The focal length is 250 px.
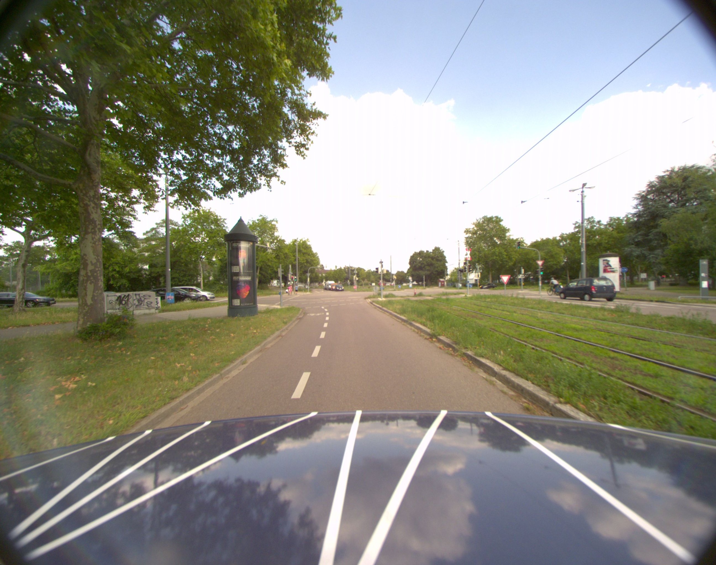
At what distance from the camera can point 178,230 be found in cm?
3836

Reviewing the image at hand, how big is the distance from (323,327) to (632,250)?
54.8m

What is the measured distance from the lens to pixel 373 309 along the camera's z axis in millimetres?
14869

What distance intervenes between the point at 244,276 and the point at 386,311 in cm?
768

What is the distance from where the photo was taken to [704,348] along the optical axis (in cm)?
579

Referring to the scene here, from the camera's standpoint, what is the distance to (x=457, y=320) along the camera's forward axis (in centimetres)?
935

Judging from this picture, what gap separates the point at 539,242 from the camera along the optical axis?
73.6 m

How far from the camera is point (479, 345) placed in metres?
5.49

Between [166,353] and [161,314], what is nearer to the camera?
[166,353]

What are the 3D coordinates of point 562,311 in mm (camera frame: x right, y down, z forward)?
(9939, 1255, 12325)

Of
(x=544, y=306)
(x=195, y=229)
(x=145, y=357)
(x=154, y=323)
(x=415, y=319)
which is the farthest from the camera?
(x=195, y=229)

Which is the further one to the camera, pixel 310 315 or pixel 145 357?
pixel 310 315

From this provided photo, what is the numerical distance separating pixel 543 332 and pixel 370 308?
942 centimetres

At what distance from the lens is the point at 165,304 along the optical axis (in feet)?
62.7

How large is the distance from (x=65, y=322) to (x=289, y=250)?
4838 cm

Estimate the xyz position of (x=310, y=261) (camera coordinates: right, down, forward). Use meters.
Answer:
(-11.85, -5.79, 61.29)

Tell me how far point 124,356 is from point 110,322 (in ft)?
5.32

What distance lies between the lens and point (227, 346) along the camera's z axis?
21.6 ft

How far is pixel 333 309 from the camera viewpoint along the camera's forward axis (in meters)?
17.0

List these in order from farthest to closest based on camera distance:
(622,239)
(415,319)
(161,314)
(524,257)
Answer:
(524,257) > (622,239) > (161,314) > (415,319)

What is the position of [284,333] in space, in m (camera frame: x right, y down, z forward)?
(-2.67, 1.72, 8.90)

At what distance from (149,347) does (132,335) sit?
1.40 m

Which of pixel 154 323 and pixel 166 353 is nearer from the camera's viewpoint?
pixel 166 353
